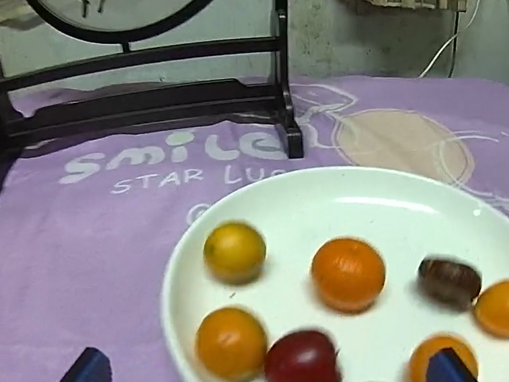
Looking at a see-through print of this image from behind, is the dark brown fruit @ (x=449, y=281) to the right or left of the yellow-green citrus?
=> left
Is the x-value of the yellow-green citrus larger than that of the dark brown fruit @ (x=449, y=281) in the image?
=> no
